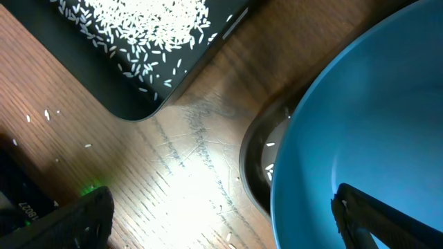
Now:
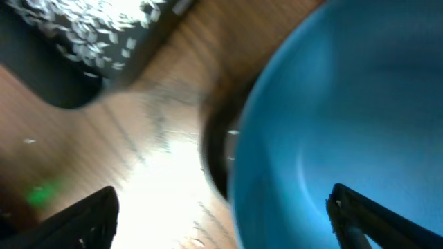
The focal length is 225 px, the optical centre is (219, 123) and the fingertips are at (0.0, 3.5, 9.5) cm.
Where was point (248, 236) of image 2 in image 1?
[283, 237]
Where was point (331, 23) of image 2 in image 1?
[371, 46]
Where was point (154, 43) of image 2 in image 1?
[202, 63]
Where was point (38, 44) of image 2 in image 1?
[103, 64]
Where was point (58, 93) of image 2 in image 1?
[120, 106]
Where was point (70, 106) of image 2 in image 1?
[128, 118]
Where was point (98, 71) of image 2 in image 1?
[150, 87]
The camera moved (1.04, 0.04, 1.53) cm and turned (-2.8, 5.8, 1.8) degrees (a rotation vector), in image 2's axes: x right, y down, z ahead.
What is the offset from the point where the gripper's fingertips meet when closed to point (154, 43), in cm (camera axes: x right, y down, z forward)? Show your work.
Match in image 1: (202, 63)
Lens distortion: small
Without the rotation = (202, 63) rotated by (2.8, -5.8, -1.8) degrees = (176, 51)
Disparity in x = 176 - 154 = 22 px
Pixels from centre = 176 - 219 = -43 px
Depth = (focal length · move right - pixels from centre · move ahead) / disparity = (225 · 1.04 - (-43) · 1.53) / 22 = (234 - (-65.79)) / 22 = 299.79 / 22 = 13.6 cm
Right of the camera = (x - centre x) · depth / focal length = (154 - 219) · 13.6 / 225 = -3.9 cm
Down from the camera = (y - centre y) · depth / focal length = (43 - 123) · 13.6 / 225 = -4.8 cm
From the fingertips = (right, down, depth) - fingertips = (-3.9, -4.8, 13.6) - (0.0, 3.5, 9.5) = (-3.9, -8.3, 4.1) cm
Between the fingers? no
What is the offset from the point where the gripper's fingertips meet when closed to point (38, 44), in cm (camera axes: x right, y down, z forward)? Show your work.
Match in image 1: (103, 64)
Lens distortion: small
Without the rotation = (103, 64) rotated by (2.8, -5.8, -1.8) degrees = (68, 52)
Disparity in x = 68 - 38 = 30 px
Pixels from centre = 68 - 219 = -151 px
Depth = (focal length · move right - pixels from centre · move ahead) / disparity = (225 · 1.04 - (-151) · 1.53) / 30 = (234 - (-231.03)) / 30 = 465.03 / 30 = 15.5 cm
Right of the camera = (x - centre x) · depth / focal length = (38 - 219) · 15.5 / 225 = -12.5 cm
Down from the camera = (y - centre y) · depth / focal length = (44 - 123) · 15.5 / 225 = -5.4 cm
From the fingertips = (right, down, depth) - fingertips = (-12.5, -5.4, 15.5) - (0.0, 3.5, 9.5) = (-12.5, -8.9, 6.0) cm
Between the fingers? no
